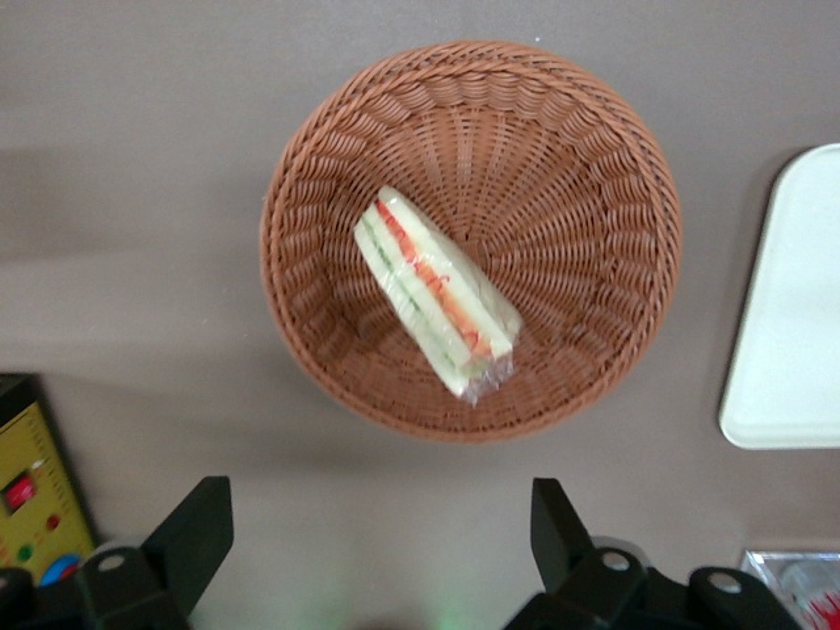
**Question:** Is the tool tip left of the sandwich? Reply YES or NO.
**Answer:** YES.

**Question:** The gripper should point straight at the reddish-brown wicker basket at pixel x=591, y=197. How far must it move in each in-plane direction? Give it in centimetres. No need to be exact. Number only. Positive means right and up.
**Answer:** +14, +11

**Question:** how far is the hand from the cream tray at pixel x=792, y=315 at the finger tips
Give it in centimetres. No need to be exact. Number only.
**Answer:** 41

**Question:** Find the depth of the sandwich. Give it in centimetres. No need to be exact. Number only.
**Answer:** 32

